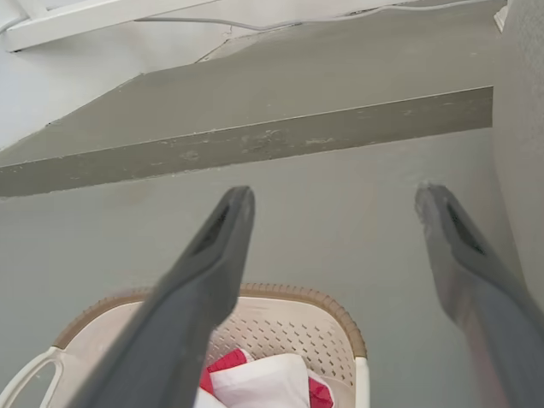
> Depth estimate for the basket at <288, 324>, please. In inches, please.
Its depth is about 15.1 in.
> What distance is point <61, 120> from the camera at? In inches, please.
34.3 in or so.
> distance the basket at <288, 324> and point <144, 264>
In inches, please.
About 12.3 in apart.
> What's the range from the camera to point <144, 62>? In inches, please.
Close to 35.5 in.
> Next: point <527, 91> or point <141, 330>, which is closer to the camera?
Going with point <141, 330>.
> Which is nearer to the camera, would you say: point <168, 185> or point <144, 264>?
Looks like point <144, 264>.
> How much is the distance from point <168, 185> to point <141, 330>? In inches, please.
Roughly 26.5 in.
